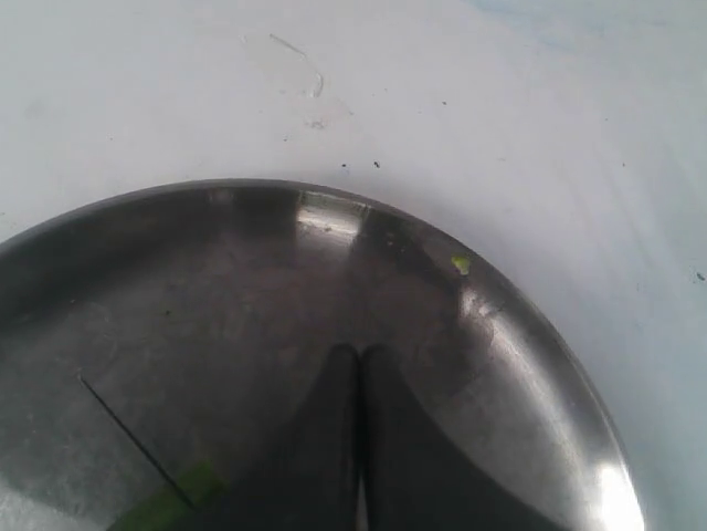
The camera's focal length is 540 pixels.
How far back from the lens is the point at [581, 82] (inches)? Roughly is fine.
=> approx. 11 inches
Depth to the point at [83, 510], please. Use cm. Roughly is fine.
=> approx. 16 centimetres
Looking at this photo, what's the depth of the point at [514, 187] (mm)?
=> approx. 244 millimetres
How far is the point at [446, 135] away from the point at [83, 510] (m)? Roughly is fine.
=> approx. 0.19 metres
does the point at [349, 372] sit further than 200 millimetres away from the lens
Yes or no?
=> no
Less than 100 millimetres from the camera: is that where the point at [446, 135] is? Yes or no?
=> no
